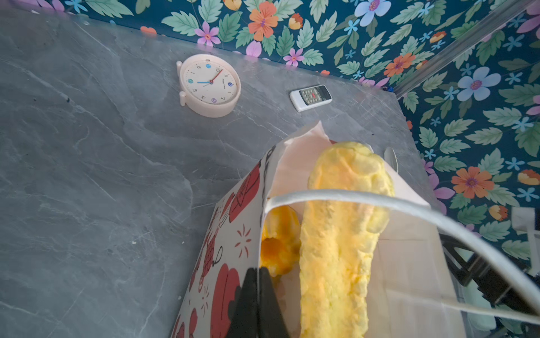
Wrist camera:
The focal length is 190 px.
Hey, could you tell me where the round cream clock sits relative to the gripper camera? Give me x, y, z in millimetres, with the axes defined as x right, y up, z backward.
(-106, 183, -396)

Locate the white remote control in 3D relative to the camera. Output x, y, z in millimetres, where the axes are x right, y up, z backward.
(136, 184, -506)

